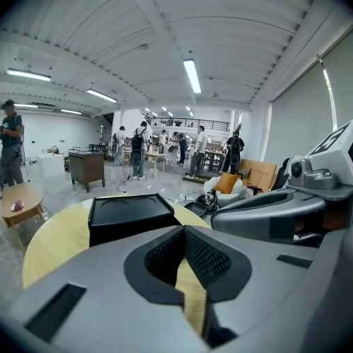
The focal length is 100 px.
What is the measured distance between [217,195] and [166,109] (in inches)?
197.92

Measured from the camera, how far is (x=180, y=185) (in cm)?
318.3

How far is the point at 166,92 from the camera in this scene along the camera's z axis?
3359 millimetres

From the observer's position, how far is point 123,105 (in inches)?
168.87

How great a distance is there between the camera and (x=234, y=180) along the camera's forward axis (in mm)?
2276

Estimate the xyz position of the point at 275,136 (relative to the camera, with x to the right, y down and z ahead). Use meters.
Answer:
(2.534, -1.049, 1.935)

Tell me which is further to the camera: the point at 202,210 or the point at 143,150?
the point at 143,150

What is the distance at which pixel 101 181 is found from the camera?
251.7 cm

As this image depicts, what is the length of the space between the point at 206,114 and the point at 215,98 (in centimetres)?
133.9

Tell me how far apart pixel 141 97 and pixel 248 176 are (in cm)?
490.2

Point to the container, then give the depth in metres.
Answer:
[129,213], 0.314 metres

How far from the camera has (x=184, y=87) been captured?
2842mm

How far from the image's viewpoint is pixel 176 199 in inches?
90.83

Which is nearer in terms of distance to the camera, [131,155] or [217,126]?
[131,155]

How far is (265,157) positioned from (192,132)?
3.641m

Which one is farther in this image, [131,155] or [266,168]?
[131,155]

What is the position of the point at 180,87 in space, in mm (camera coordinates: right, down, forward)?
(85, -3011, 2873)

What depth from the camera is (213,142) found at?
196.80 inches
